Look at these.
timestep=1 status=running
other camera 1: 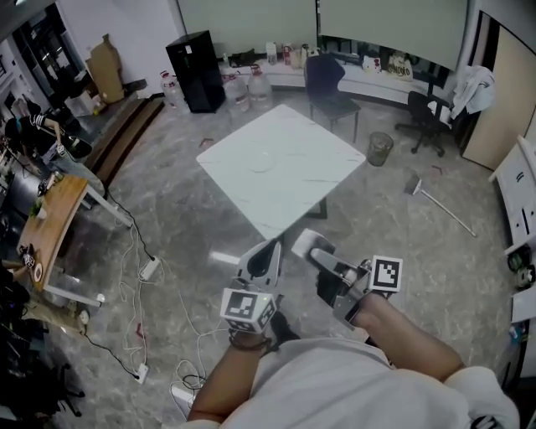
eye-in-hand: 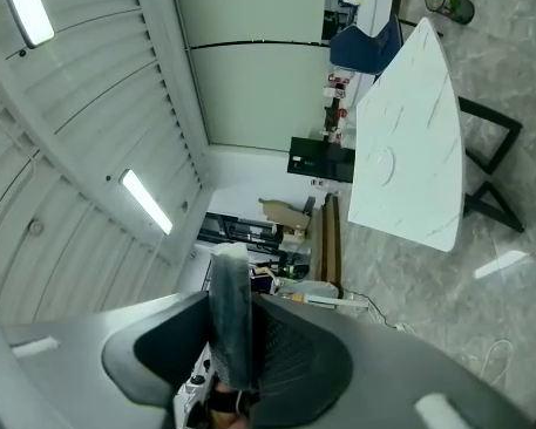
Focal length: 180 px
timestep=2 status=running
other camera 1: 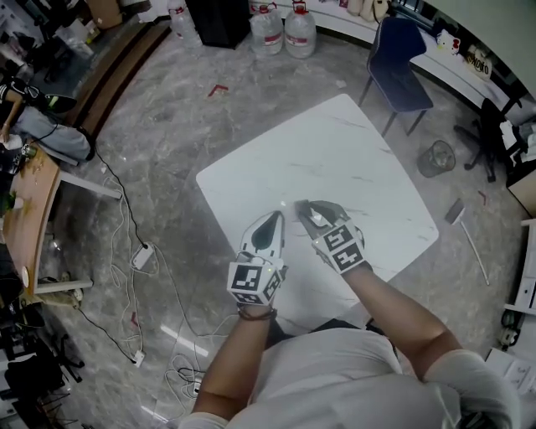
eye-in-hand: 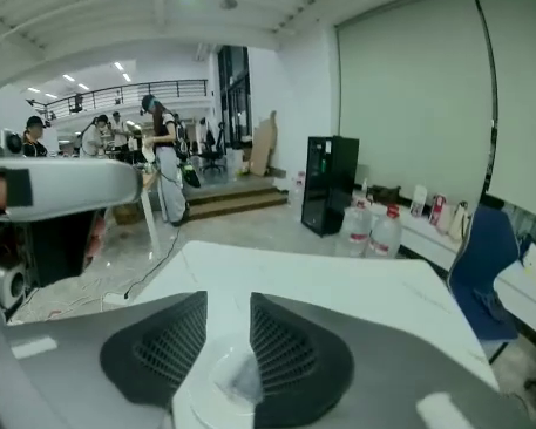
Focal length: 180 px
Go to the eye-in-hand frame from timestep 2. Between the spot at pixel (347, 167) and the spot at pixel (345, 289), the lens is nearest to the spot at pixel (345, 289).
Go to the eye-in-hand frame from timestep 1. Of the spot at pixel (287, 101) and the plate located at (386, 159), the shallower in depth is the plate located at (386, 159).
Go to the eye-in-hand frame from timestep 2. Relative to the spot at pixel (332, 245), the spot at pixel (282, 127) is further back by one hundred twenty-three centimetres.
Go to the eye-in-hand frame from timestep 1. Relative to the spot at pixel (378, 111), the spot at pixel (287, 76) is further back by one hundred forty centimetres.
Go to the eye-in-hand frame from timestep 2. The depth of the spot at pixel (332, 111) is two hundred twenty-one centimetres.
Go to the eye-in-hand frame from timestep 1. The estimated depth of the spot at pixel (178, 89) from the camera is two hundred twelve centimetres.
